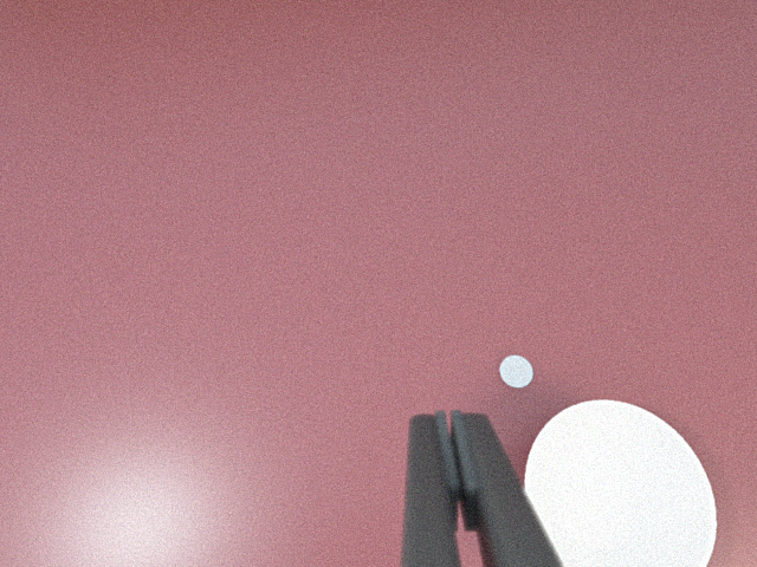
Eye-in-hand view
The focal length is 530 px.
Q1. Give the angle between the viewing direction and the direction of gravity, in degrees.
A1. 24

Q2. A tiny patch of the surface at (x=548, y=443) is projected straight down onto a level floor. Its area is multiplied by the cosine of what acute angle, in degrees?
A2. 58

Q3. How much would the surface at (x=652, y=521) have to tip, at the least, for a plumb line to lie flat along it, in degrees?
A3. 43

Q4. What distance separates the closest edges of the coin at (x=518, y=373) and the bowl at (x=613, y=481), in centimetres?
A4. 3.1

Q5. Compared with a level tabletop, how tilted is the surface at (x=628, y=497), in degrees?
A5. 0

